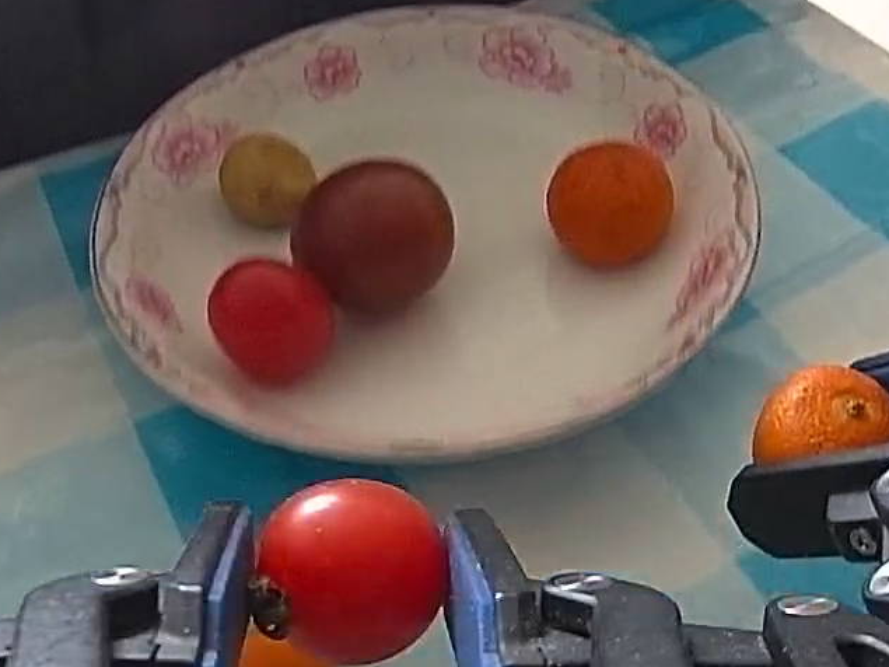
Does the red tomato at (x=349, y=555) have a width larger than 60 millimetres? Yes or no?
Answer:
No.
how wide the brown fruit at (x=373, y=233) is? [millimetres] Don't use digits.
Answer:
Thirty-nine millimetres.
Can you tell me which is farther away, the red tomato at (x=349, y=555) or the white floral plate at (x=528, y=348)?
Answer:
The white floral plate.
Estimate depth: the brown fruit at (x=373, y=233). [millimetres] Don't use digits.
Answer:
Two hundred sixty millimetres.
